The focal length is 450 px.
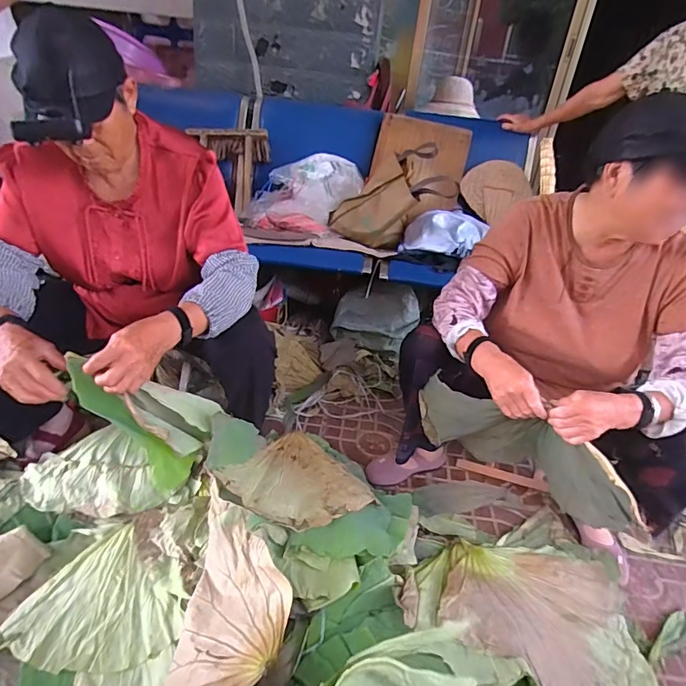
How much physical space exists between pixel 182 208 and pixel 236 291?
198 mm

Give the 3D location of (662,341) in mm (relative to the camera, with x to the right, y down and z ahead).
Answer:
(619, -4, 880)

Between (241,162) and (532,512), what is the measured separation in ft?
4.644

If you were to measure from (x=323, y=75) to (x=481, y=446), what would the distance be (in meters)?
1.460

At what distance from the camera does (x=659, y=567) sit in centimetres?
102.9

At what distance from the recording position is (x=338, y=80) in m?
1.709

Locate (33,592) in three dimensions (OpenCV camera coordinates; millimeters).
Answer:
(-524, 423, 768)

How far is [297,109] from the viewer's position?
5.684 ft

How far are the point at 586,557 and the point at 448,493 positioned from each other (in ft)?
1.056

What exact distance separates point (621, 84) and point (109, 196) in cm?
151.6

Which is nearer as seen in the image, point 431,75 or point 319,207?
point 319,207

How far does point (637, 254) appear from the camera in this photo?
2.869ft

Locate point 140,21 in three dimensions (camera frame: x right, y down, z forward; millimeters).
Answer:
(-902, -1435, 2027)

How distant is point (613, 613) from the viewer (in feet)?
2.958

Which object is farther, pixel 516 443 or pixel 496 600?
pixel 516 443

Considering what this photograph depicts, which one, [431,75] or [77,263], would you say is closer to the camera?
[77,263]

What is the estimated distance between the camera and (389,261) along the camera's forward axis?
4.650 feet

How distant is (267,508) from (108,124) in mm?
683

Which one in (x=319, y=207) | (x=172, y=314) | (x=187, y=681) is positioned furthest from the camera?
(x=319, y=207)

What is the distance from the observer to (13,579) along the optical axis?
774 mm

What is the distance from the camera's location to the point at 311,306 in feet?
6.258

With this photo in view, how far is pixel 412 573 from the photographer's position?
2.646 feet

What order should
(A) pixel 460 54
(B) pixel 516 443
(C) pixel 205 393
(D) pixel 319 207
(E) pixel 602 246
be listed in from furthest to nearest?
1. (A) pixel 460 54
2. (D) pixel 319 207
3. (C) pixel 205 393
4. (B) pixel 516 443
5. (E) pixel 602 246
